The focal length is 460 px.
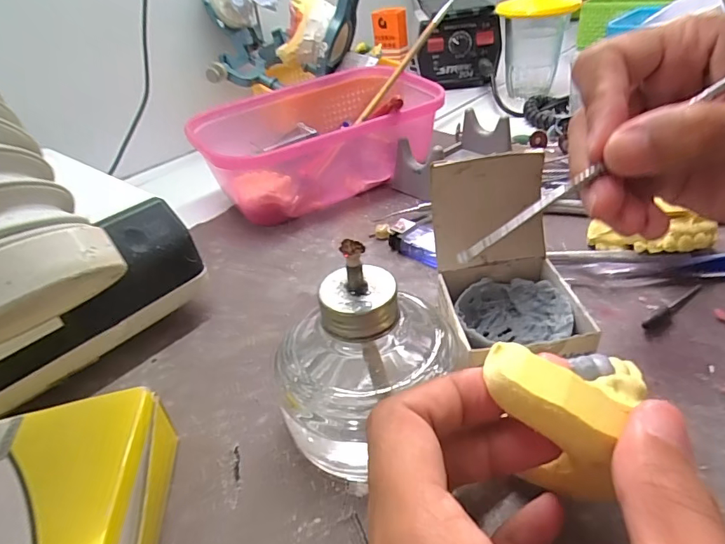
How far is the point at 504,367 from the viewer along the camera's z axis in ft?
0.422

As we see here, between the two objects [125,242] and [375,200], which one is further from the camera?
[375,200]

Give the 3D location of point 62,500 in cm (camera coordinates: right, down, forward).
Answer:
(-9.7, 7.4, 15.0)

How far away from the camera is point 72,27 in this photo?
1.705 feet

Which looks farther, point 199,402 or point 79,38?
point 79,38

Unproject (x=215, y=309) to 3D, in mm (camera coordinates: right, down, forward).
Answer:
(-87, 22, 274)

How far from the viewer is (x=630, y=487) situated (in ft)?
0.343

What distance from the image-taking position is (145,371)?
0.785ft

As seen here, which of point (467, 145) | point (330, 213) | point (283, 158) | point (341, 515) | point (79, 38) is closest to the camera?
point (341, 515)

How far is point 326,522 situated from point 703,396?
16.2cm

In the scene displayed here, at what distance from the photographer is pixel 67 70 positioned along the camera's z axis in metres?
0.566

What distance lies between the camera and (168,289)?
0.245 m

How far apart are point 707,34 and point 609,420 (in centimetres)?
14.9

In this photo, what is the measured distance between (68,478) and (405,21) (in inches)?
23.16

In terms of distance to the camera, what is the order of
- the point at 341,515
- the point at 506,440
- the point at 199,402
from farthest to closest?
the point at 199,402 > the point at 341,515 > the point at 506,440

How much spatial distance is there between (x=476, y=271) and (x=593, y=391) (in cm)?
10.6

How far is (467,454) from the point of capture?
13.6 cm

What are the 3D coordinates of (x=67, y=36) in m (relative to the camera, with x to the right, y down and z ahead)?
(-0.338, -0.269, 0.529)

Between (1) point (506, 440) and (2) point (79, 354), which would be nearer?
(1) point (506, 440)

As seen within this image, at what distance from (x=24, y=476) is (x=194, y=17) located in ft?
1.449

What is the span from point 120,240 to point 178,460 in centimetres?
11.0

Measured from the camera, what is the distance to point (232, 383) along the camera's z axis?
22.6 cm

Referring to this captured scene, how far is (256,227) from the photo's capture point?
34.9 cm
